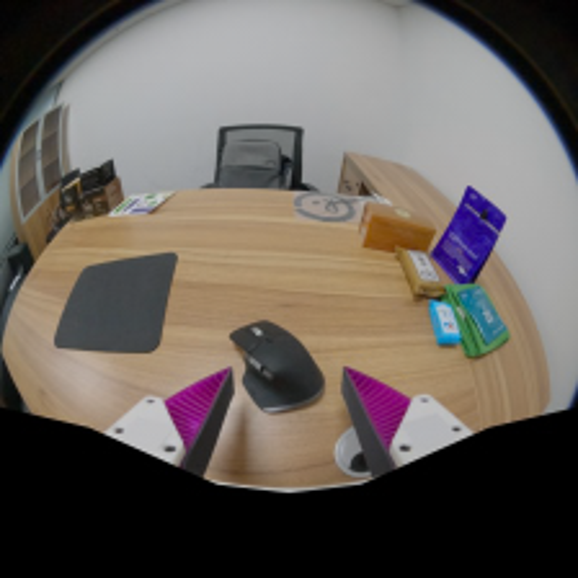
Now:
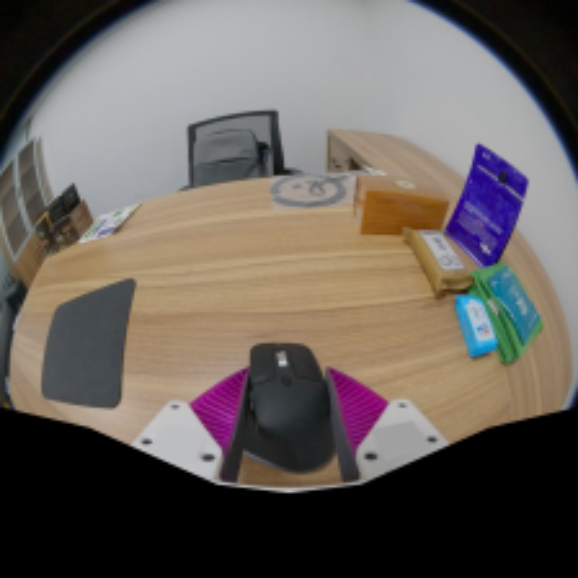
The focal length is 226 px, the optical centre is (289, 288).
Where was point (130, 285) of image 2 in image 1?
[172, 257]
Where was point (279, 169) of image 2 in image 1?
[297, 182]
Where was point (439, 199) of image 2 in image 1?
[428, 228]
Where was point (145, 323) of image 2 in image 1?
[188, 288]
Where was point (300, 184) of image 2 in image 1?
[318, 201]
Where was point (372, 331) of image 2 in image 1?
[364, 313]
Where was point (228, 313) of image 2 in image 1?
[260, 288]
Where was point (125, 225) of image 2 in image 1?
[160, 208]
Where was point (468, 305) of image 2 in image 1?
[439, 308]
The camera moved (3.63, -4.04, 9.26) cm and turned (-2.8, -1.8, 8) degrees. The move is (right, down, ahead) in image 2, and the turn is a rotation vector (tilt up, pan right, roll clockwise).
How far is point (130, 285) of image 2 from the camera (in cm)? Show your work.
Match in image 1: (172, 257)
Lens distortion: too large to triangulate
Depth by eye ~ 28.6 cm
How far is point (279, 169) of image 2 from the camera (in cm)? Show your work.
Match in image 1: (297, 182)
Lens distortion: too large to triangulate
Depth by eye ~ 90.3 cm
